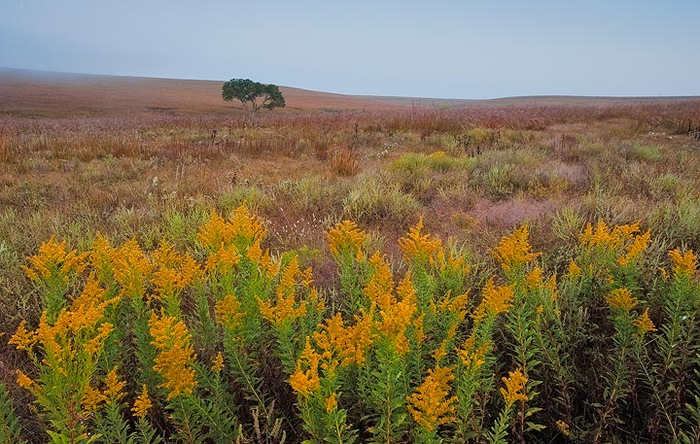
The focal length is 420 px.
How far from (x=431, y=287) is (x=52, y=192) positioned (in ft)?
19.6

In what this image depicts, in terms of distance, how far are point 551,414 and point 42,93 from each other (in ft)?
226

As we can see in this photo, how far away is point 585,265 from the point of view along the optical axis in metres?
2.54

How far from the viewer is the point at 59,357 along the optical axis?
125cm

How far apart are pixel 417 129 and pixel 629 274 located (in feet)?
38.7

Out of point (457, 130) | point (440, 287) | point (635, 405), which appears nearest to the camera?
point (635, 405)

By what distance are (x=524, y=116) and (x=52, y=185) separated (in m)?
15.8

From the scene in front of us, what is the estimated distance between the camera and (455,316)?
1.78m

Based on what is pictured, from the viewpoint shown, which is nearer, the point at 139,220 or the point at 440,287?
the point at 440,287

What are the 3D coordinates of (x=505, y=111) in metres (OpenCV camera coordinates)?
(7.51, -5.37, 20.19)

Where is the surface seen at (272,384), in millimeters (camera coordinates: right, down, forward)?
(-364, 764, 1961)

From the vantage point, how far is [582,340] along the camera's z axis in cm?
210

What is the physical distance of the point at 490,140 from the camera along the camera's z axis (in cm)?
1066

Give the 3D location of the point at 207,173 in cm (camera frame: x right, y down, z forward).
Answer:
(-241, -82, 705)

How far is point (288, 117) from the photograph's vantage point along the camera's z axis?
2097cm

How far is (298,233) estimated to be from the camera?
407cm

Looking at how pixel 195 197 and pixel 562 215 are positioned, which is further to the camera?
pixel 195 197

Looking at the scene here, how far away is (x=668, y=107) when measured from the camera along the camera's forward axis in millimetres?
19469

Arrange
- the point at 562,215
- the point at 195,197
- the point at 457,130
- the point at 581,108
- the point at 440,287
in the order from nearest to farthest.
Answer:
the point at 440,287 < the point at 562,215 < the point at 195,197 < the point at 457,130 < the point at 581,108

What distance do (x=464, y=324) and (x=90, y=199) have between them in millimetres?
4976

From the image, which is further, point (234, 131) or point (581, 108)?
point (581, 108)

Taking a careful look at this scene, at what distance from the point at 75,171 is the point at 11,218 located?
11.6 ft

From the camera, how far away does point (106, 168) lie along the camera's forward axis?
746 cm
